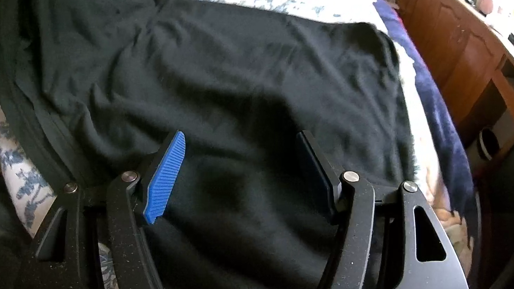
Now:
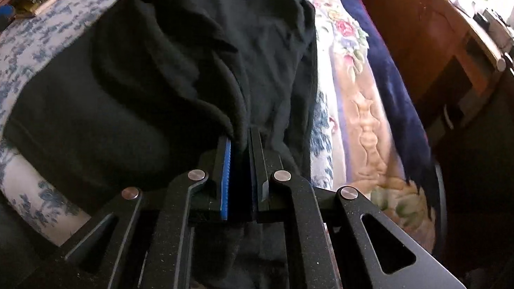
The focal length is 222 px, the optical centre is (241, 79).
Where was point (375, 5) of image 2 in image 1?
[413, 28]
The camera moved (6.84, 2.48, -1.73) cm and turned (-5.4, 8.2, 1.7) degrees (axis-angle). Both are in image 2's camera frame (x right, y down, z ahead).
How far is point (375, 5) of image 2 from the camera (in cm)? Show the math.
Match in image 1: (413, 28)
Lens distortion: too large to triangulate
Depth ≈ 149.1 cm
